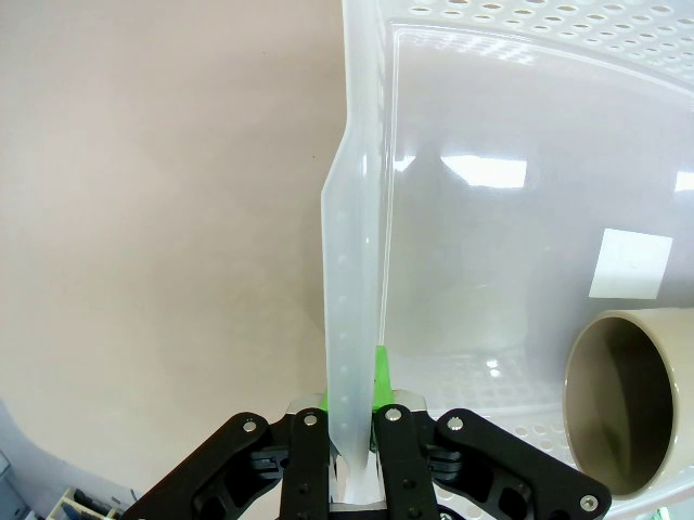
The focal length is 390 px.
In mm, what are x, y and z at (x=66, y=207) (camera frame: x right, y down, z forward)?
(-174, -36, 199)

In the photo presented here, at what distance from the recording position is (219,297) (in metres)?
0.206

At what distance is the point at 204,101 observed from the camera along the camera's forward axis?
0.167 m

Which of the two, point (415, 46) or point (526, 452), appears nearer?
point (526, 452)

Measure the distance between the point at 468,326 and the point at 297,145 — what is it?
121mm

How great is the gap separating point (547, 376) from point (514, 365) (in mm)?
24

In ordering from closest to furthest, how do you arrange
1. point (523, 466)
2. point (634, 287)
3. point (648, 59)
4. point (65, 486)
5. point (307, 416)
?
point (523, 466)
point (307, 416)
point (648, 59)
point (634, 287)
point (65, 486)

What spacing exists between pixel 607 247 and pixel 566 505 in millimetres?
145

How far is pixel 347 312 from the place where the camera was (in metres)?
0.098

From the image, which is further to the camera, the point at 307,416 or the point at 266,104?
the point at 266,104

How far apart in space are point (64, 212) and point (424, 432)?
23.7cm

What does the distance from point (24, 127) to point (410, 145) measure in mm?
242

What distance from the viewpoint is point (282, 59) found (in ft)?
0.513

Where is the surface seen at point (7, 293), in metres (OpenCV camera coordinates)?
(-0.283, 0.023, 0.237)

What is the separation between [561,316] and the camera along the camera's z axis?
183 millimetres

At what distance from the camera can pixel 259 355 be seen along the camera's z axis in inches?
8.59

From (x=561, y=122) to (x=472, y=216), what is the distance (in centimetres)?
6.1

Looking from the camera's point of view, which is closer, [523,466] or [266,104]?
[523,466]

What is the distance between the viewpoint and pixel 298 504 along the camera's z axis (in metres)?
0.075

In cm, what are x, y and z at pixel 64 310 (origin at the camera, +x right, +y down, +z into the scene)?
(-20.4, 3.3, 23.1)

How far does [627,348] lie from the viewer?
17.8 cm

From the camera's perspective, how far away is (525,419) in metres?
0.207

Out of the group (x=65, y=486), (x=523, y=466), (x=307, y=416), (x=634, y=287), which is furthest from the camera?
(x=65, y=486)
